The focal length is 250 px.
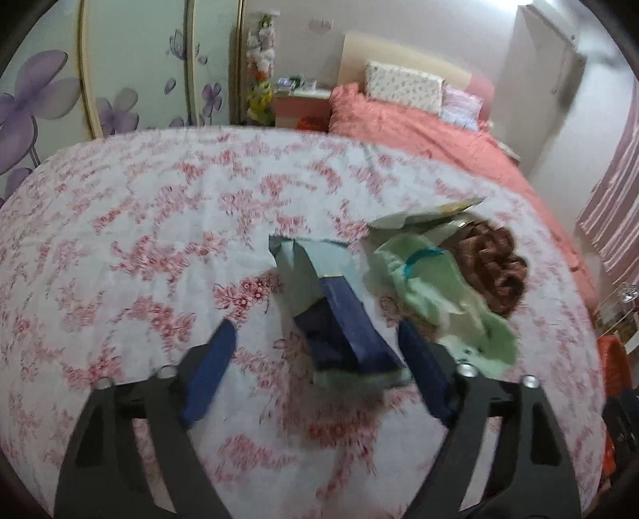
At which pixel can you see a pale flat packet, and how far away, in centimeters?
(423, 216), 18.5 centimeters

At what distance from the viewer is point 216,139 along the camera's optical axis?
304 mm

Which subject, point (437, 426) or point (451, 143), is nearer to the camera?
point (437, 426)

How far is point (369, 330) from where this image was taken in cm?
11.4

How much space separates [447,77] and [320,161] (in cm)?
214.8

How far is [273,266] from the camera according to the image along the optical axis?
17.4 cm

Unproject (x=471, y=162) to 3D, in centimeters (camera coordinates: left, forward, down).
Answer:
(-84.6, 109.9, -54.8)

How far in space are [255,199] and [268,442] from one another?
0.643 feet

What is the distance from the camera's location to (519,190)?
3.366ft

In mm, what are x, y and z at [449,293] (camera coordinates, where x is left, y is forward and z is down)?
(-100, 170, 25)

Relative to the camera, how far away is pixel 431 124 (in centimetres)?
140.1

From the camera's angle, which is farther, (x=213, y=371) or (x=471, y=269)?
(x=471, y=269)

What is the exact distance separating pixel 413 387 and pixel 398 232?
112mm

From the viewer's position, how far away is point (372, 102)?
1.454 metres

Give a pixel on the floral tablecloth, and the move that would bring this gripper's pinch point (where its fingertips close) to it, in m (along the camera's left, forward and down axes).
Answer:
[160,240], offset (0.132, 0.044, -0.052)

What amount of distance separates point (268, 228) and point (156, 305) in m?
0.107

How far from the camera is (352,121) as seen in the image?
114.2 cm

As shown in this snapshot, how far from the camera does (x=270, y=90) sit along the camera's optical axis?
1.567 metres

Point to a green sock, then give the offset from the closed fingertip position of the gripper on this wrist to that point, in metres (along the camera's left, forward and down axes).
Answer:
(439,288), offset (-0.094, 0.044, -0.014)
